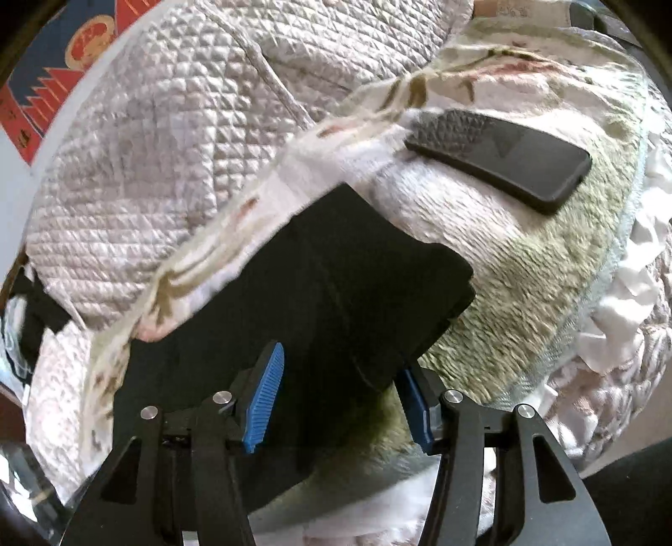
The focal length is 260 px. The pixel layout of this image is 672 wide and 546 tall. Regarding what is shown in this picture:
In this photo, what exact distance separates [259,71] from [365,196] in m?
0.382

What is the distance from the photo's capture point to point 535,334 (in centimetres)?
8.7

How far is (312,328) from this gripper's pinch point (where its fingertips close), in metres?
0.020

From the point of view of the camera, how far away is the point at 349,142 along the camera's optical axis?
0.278 meters

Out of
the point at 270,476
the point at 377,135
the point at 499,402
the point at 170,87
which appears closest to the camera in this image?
the point at 499,402

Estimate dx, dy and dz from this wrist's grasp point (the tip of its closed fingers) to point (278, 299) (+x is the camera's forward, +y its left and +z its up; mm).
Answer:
(38, 38, 25)

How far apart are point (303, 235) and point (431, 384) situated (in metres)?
0.136

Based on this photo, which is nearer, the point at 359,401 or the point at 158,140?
the point at 359,401

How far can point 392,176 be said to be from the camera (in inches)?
7.56

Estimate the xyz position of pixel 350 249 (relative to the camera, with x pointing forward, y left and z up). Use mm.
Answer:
(161, -10, 20)

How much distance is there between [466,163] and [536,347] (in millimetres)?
129

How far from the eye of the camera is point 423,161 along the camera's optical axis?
187 millimetres

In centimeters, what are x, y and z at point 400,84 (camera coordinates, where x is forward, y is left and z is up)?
(30.4, -10.2, 30.5)

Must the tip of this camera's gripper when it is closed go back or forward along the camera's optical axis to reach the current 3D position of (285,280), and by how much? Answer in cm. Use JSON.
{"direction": "forward", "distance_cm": 4.3}

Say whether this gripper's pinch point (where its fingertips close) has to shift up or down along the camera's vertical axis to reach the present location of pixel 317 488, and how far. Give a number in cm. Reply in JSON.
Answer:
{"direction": "down", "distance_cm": 7.1}

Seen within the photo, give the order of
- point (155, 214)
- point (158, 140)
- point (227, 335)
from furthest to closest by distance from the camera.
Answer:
1. point (155, 214)
2. point (158, 140)
3. point (227, 335)

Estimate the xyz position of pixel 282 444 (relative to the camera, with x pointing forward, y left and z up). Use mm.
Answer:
(112, 27, -85)

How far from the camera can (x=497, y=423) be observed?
2.42 inches

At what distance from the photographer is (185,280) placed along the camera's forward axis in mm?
344

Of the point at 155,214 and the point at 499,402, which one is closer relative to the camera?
the point at 499,402

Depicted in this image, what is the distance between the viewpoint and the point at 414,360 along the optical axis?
100 millimetres

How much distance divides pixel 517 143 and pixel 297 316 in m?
0.196

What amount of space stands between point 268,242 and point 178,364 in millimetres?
135

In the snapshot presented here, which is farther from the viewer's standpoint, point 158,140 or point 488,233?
point 158,140

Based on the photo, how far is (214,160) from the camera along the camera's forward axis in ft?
1.364

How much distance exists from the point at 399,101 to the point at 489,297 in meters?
0.332

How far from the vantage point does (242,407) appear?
0.070 m
